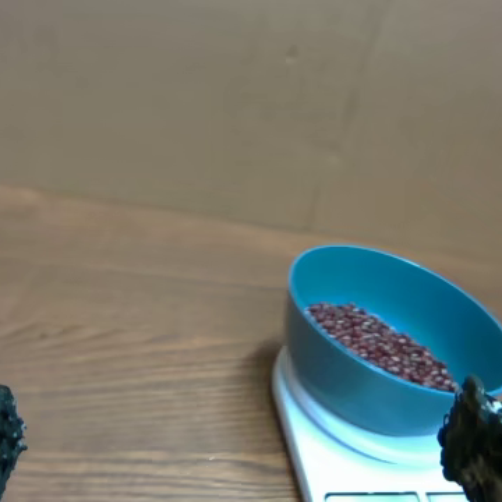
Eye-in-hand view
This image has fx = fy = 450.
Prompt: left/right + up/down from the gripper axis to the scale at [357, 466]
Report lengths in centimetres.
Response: 7.6 centimetres right, then 18.4 centimetres down

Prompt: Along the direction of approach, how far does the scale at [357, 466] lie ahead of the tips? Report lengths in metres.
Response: Approximately 0.133 metres

